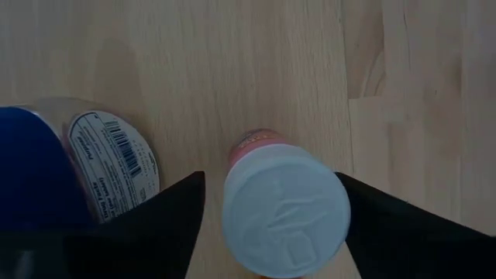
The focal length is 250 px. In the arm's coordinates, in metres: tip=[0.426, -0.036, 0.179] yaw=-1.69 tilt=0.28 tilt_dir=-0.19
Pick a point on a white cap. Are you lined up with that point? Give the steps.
White cap: pixel (284, 208)
Going straight down, the gripper lands at: (272, 185)
Error right in the picture ≈ -0.001 m
Error up in the picture ≈ 0.004 m
Picture right, in the arm's axes = (cos(yaw), sin(yaw)) = (cos(-1.69), sin(-1.69)) = (-0.119, -0.993)
Picture up, in the arm's axes = (-sin(yaw), cos(yaw)) = (0.993, -0.119)
Move = error right × picture right + error up × picture up = -0.001 × (-0.119, -0.993) + 0.004 × (0.993, -0.119) = (0.004, 0.001) m
New position = tip + move = (0.426, -0.036) + (0.004, 0.001) = (0.430, -0.035) m
Length of the move = √(0.004² + 0.001²) = 0.004 m
Lined up (within 0.02 m)? 0.004 < 0.02, so yes
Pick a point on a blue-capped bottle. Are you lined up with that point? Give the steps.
Blue-capped bottle: pixel (47, 178)
Going straight down, the gripper lands at: (272, 185)
Error right in the picture ≈ -0.066 m
Error up in the picture ≈ 0.012 m
Picture right, in the arm's axes = (cos(yaw), sin(yaw)) = (cos(-1.69), sin(-1.69)) = (-0.119, -0.993)
Picture up, in the arm's axes = (-sin(yaw), cos(yaw)) = (0.993, -0.119)
Move = error right × picture right + error up × picture up = -0.066 × (-0.119, -0.993) + 0.012 × (0.993, -0.119) = (0.020, 0.064) m
New position = tip + move = (0.426, -0.036) + (0.020, 0.064) = (0.446, 0.028) m
Length of the move = √(0.020² + 0.064²) = 0.067 m
Lined up (within 0.02 m)? 0.067 ≥ 0.02, so no
